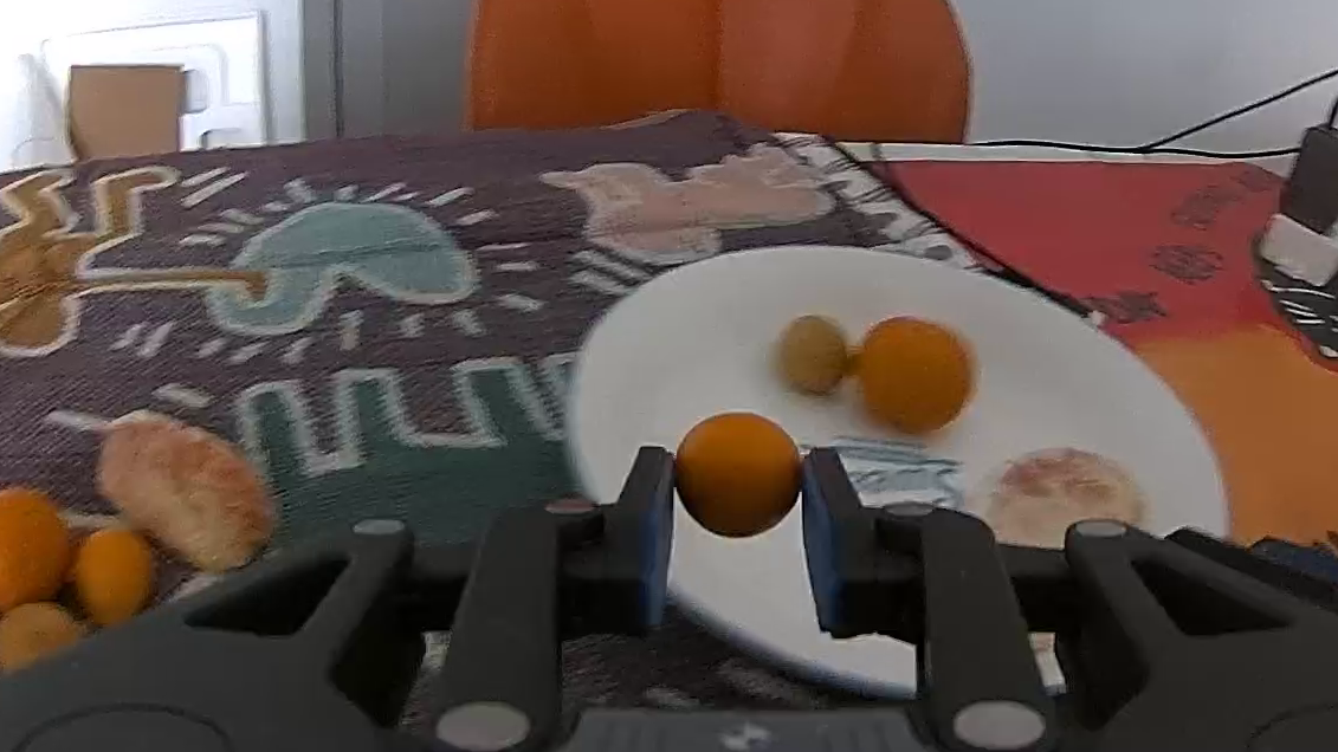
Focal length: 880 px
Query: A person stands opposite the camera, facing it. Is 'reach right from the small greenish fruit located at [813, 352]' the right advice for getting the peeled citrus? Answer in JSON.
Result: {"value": "no"}
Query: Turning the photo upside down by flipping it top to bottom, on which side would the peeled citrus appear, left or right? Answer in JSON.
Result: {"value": "right"}
